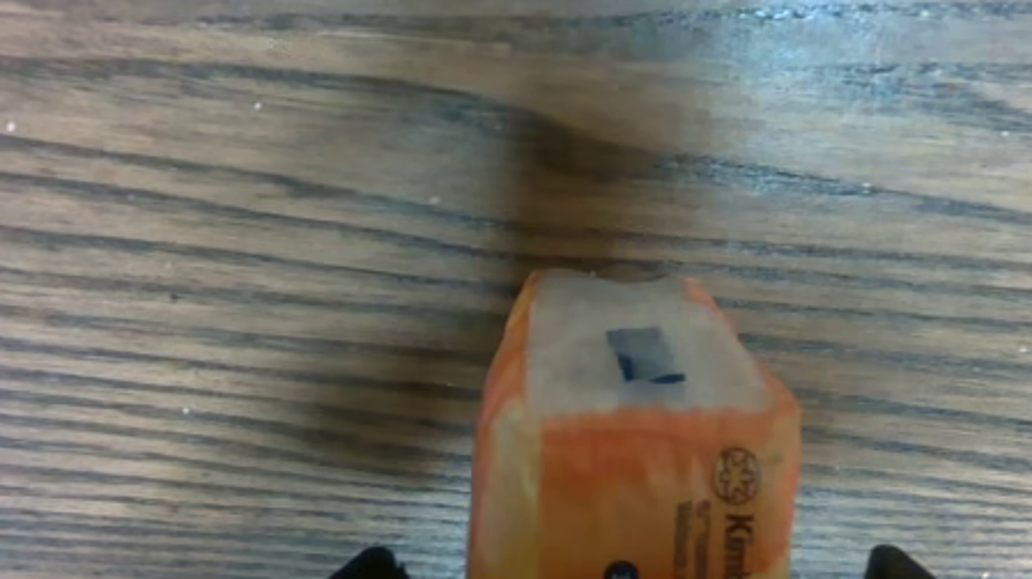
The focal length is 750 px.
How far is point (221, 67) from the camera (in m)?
0.096
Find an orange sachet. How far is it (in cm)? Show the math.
Location: (642, 430)
Opposite edges: (474, 501), (791, 522)
Span in the image = sqrt((791 - 474)**2 + (522 - 501)**2) = 318 px
True span ~ 3.0 cm
Depth = focal length * true span / span in the image = 750 * 3.0 / 318 = 7.1 cm
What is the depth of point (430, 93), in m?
0.098
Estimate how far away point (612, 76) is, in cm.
9.7
